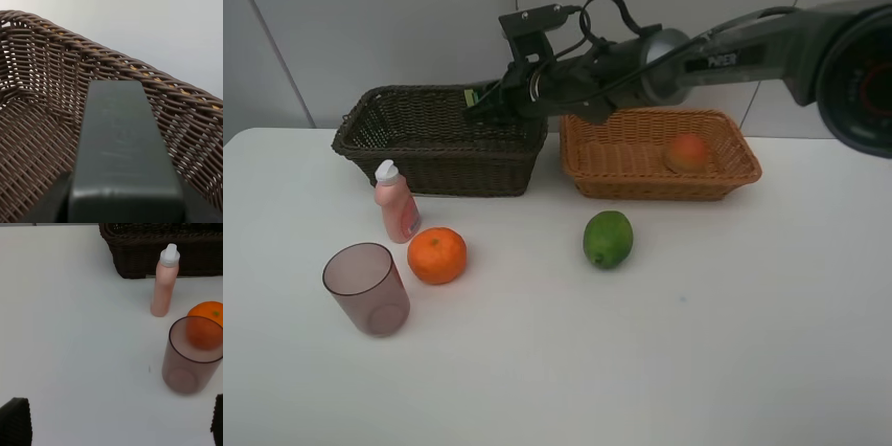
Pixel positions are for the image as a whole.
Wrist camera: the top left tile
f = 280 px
From where the picture was taken, the spot at pixel (162, 56) is about 35.5 cm away.
From where the picture was taken, the spot at pixel (79, 22) is about 38.2 cm away.
From where the picture was taken, the spot at pixel (173, 44) is about 33.7 cm away.
From where the picture was taken, the spot at pixel (159, 7) is about 31.4 cm away.
From where the picture was taken, the spot at pixel (208, 47) is about 31.8 cm away.
